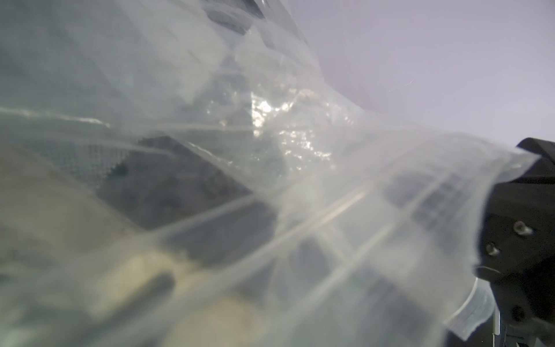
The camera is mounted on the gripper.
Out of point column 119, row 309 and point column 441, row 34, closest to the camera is point column 119, row 309.
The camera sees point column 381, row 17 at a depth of 0.42 m.
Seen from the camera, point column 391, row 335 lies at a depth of 0.08 m.
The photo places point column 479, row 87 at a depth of 0.40 m.
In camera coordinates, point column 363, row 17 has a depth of 0.43 m.
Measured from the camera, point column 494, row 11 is 0.36 m away.
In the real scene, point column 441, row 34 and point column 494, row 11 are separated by 0.08 m, point to point.
